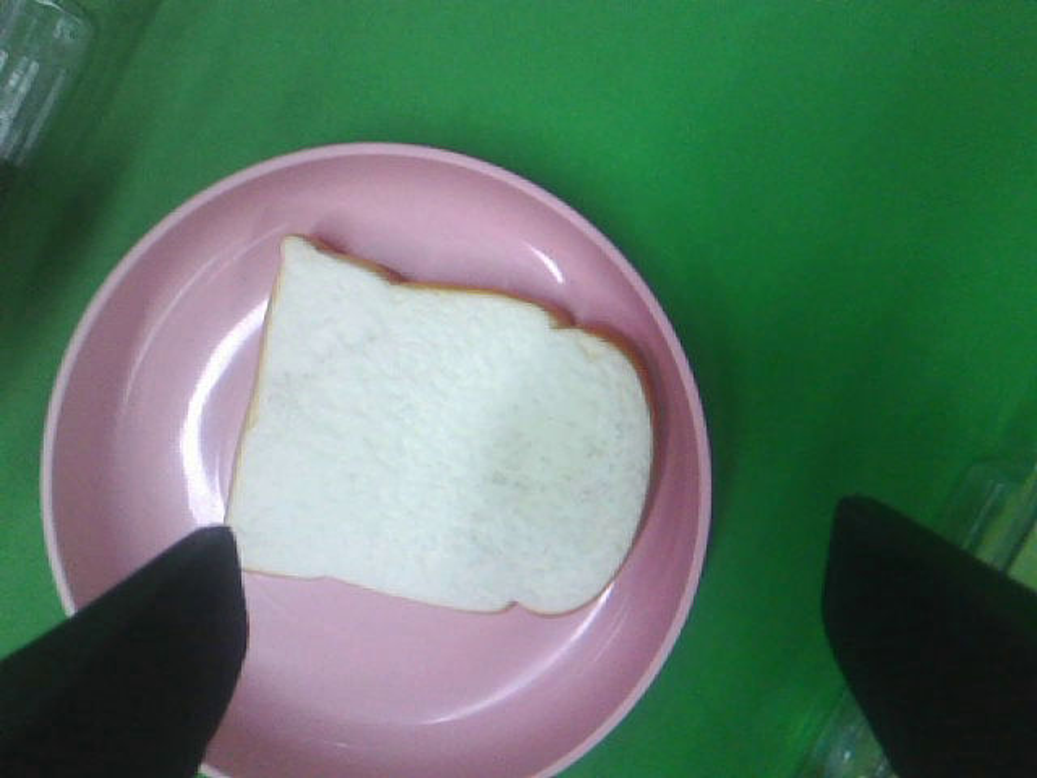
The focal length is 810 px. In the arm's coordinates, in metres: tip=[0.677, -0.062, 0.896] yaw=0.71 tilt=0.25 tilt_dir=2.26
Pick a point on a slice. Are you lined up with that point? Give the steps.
Slice: at (446, 446)
Spot straight below the gripper: (505, 414)
Error right in the image: about -0.018 m
Error up in the image: about -0.011 m
Image right, in the arm's axes = (cos(yaw), sin(yaw)) = (cos(0.71), sin(0.71)) = (0.758, 0.652)
Image up, in the arm's axes = (-sin(yaw), cos(yaw)) = (-0.652, 0.758)
Move = error right * image right + error up * image up = -0.018 * (0.758, 0.652) + (-0.011) * (-0.652, 0.758) = (-0.006, -0.020) m
Goal = tip + move = (0.677, -0.062) + (-0.006, -0.020) = (0.671, -0.082) m
Length of the move = sqrt((-0.006)^2 + (-0.020)^2) = 0.021 m
Lined up (within 0.02 m)? 0.021 >= 0.02, so no
